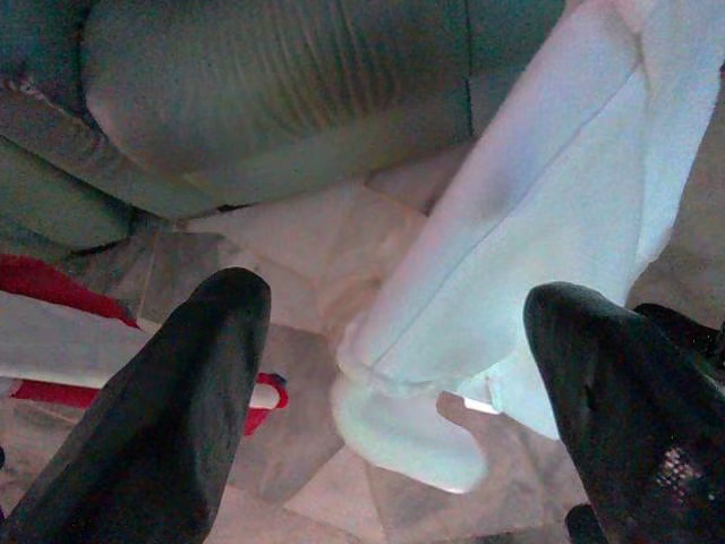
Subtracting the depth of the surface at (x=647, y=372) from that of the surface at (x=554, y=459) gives fifty-nine centimetres.
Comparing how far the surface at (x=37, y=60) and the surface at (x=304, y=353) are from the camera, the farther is the surface at (x=304, y=353).
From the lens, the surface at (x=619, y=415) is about seven centimetres away.
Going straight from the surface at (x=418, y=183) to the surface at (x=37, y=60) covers sixty-one centimetres.
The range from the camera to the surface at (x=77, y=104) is sixty-three centimetres.
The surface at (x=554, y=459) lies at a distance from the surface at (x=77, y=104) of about eighty-four centimetres.
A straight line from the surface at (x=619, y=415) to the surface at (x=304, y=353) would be seventy-nine centimetres long.
